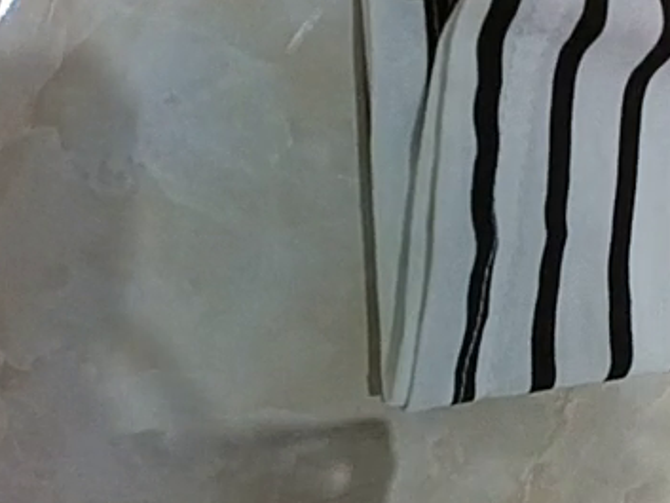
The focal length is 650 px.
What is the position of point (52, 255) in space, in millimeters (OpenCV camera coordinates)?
(-56, 1, 119)

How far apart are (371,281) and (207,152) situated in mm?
41

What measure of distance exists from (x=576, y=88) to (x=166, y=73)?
83 mm

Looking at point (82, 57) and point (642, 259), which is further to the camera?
point (642, 259)

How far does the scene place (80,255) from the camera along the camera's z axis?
0.120 m

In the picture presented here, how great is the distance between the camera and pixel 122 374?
126mm

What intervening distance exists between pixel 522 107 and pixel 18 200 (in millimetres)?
102

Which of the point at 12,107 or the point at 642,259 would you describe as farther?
the point at 642,259

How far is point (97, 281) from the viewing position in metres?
0.122

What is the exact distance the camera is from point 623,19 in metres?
0.123

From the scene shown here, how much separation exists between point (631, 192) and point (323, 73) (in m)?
0.073

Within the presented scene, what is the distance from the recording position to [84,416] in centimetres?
12.6

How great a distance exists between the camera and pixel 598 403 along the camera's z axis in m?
0.143

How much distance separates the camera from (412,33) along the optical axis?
12.2 cm

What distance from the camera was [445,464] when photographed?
0.140 meters

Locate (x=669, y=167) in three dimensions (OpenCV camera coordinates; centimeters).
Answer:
(7.7, -1.9, 13.5)

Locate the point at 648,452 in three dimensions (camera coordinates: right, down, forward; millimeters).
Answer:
(80, 53, 149)

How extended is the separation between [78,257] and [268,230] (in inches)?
1.50

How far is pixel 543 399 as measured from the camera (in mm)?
141

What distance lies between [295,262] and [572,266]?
2.36 inches
